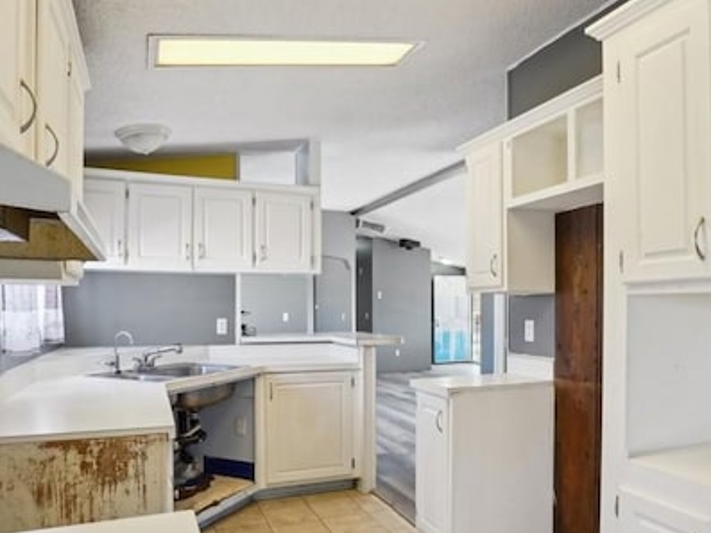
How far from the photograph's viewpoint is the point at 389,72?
3.14 meters

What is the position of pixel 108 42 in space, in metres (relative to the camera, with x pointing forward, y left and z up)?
(2.72, 1.13, 1.02)

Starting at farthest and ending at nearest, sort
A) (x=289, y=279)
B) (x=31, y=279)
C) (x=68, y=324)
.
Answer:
(x=289, y=279) → (x=68, y=324) → (x=31, y=279)

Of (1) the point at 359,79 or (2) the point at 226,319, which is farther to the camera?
(2) the point at 226,319

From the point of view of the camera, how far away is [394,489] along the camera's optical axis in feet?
12.9

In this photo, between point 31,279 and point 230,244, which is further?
point 230,244

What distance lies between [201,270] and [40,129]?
2541mm

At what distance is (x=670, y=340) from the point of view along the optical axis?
1.78 metres

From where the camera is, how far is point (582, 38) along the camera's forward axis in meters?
2.64

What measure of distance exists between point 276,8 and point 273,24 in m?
0.14

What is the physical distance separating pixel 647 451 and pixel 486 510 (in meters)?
1.18

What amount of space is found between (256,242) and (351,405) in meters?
1.34

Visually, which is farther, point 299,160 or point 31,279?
point 299,160

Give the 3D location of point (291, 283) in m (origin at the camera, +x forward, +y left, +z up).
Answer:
(6.10, 0.67, -0.19)

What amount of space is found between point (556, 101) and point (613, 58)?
60 centimetres

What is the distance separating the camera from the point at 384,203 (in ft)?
23.8

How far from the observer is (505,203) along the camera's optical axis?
9.13 feet

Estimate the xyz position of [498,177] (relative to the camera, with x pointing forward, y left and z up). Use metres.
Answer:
(2.83, -0.71, 0.43)

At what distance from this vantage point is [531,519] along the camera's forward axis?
278cm

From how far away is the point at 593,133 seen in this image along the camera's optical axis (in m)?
2.44

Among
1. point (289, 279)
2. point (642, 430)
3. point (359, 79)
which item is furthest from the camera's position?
point (289, 279)

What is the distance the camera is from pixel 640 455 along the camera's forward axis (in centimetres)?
171

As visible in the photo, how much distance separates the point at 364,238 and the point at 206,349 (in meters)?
6.28
